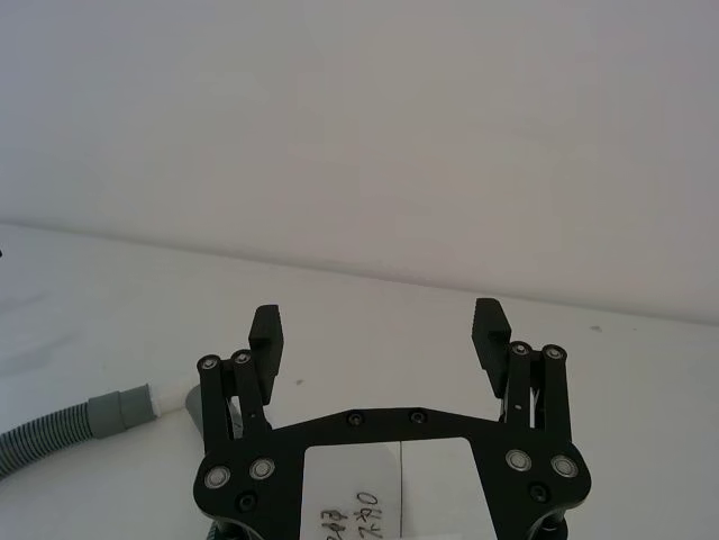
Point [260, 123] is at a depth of 15.9 in.
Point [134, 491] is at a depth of 9.8 in.
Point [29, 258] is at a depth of 17.4 in.
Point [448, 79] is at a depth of 13.5 in.
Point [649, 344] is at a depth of 14.7 in.
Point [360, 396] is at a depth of 12.3 in.
